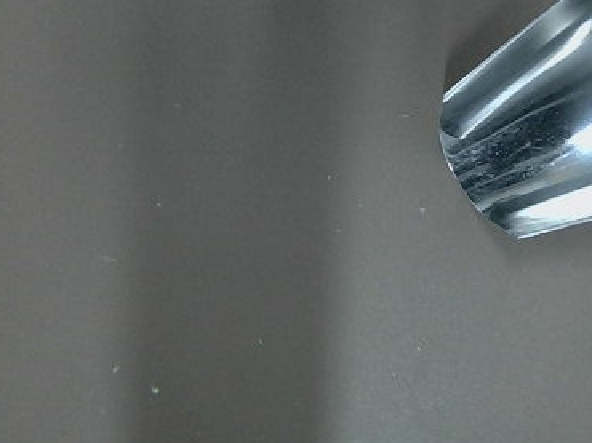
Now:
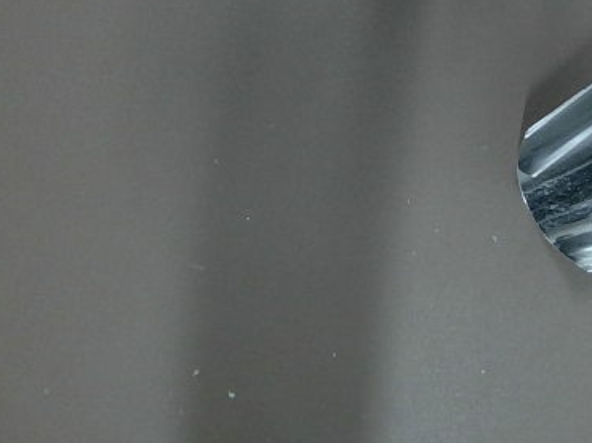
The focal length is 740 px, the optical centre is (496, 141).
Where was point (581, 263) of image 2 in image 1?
[511, 230]
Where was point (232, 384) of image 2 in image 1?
[156, 379]
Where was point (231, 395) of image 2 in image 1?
[155, 391]
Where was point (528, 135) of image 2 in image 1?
[450, 96]
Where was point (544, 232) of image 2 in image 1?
[473, 200]
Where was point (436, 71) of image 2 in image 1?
[348, 37]
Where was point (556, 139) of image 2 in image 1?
[480, 98]
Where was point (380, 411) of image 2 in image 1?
[314, 396]
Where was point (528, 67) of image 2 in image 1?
[447, 28]
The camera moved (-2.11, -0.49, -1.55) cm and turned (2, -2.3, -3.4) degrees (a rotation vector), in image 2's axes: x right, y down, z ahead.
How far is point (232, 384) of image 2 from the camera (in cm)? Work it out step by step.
Match in image 1: (156, 379)
Lens distortion: small
Without the rotation = (156, 379) rotated by (-2, 2.3, 3.4) degrees = (174, 384)
Shift in x = 174 − 232 = -58 px
Pixels from centre = 174 − 496 = -322 px
Depth = (focal length × move right − pixels from centre × move ahead) / shift = (740 × (-2.11) − (-322) × (-1.55)) / (-58) = (-1561.4 − 499.1) / (-58) = -2060.5 / (-58) = 35.5 cm
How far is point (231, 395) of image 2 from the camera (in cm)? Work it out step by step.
Match in image 1: (155, 391)
Lens distortion: small
Without the rotation = (155, 391) rotated by (-2, 2.3, 3.4) degrees = (172, 396)
Shift in x = 172 − 231 = -59 px
Pixels from centre = 172 − 496 = -324 px
Depth = (focal length × move right − pixels from centre × move ahead) / shift = (740 × (-2.11) − (-324) × (-1.55)) / (-59) = (-1561.4 − 502.2) / (-59) = -2063.6 / (-59) = 35.0 cm
